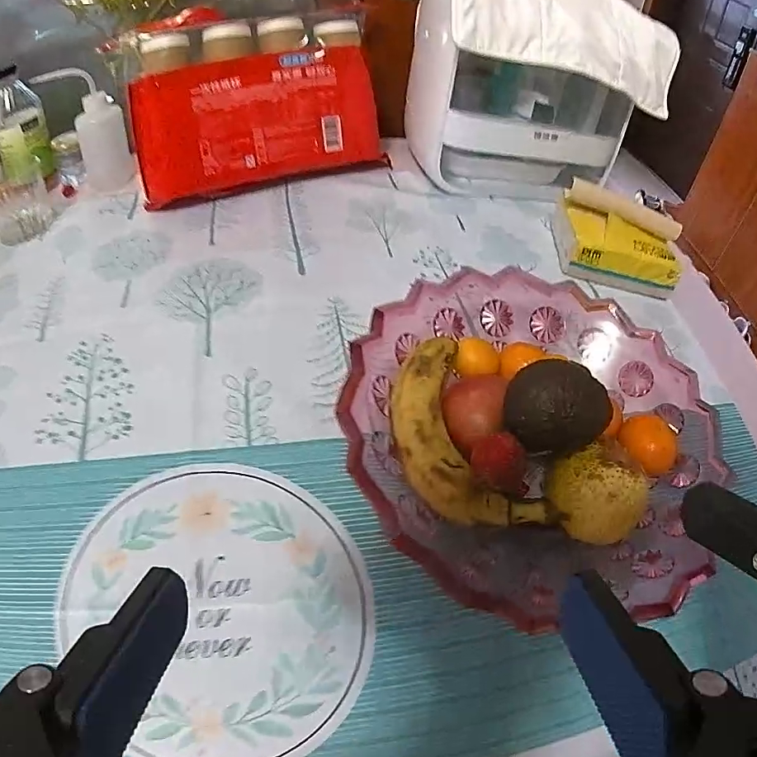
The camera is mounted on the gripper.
In a 1x2 grid whose cells are indexed by decreasing x, which cell contains the dark avocado, column 0 or column 1?
Answer:
Column 0
If a camera's view just spans the red package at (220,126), would the small red fruit at (495,457) at that same distance fit inside it too?
Answer:
Yes
From the camera's viewpoint, should the dark avocado be moved left or right to close the sideways gap to the red package?
Answer:
Left
If this photo were printed mirror-reversed across a two-page spread, which page would the red package be on, left or right?
Answer:
Right
Which of the small red fruit at (495,457) or the red package would a compact lightbox less easily hold for photographing?
Answer:
The red package
Pulled directly away from the camera, would the red package lead the way ahead of the dark avocado?
Answer:
Yes
